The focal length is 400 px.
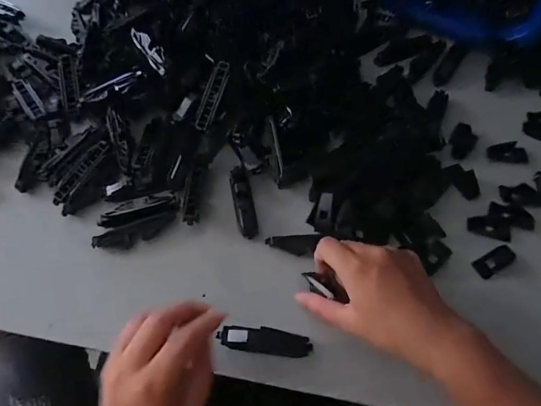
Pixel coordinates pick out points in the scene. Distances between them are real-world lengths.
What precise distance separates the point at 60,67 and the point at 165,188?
20.1 centimetres

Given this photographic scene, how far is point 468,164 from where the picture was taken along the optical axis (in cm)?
43.8

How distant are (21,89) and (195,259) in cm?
28.8

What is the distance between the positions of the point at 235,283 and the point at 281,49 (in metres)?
0.275

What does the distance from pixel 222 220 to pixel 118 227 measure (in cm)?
10.3

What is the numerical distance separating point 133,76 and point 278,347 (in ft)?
1.046

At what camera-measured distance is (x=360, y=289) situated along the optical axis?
31.3cm

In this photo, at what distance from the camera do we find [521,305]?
382 millimetres

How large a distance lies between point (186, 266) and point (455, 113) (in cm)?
35.1

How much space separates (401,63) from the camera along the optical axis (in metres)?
0.497

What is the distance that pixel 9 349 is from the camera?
0.368 m

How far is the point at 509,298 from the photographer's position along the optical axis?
0.384 m

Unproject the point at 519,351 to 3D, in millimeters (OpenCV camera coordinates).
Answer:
(220, 132, 367)

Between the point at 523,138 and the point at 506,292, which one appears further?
the point at 523,138

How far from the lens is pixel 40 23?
1.644 feet

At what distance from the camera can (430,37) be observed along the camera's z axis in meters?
0.512

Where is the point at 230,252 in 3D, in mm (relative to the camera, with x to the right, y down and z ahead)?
(-40, 48, 386)

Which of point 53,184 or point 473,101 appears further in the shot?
point 473,101

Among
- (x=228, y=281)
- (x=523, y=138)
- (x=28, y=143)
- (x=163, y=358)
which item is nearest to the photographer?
(x=163, y=358)

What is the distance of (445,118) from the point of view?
0.469 meters

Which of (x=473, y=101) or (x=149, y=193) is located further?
(x=473, y=101)

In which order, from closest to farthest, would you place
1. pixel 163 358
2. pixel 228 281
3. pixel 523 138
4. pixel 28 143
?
pixel 163 358 < pixel 228 281 < pixel 28 143 < pixel 523 138

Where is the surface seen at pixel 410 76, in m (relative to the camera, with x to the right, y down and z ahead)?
(0.168, -0.153, 0.490)
